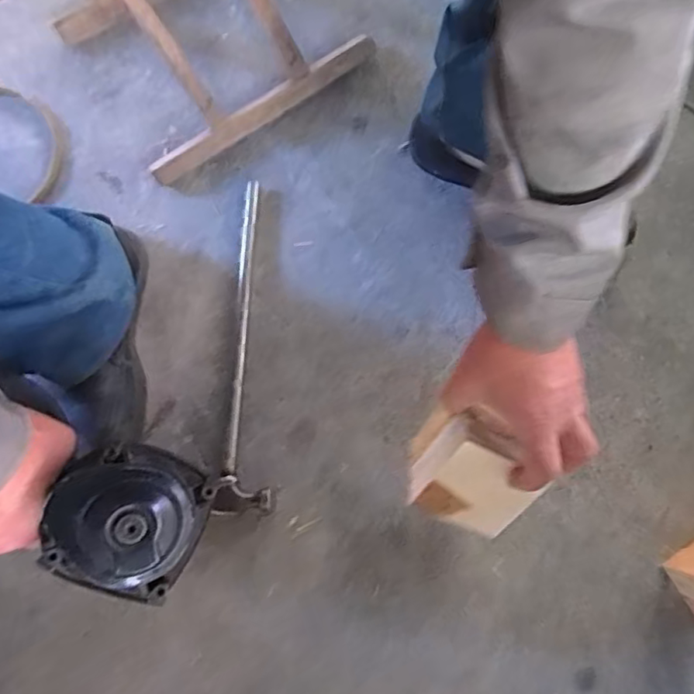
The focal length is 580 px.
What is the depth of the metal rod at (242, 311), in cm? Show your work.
Opposite edges: (253, 180), (229, 476)
Actual span: about 32.8 cm
Span in the image = sqrt((253 - 229)^2 + (476 - 180)^2) = 297 px
Depth = focal length * actual span / span in the image = 580 * 32.8 / 297 = 64.1 cm
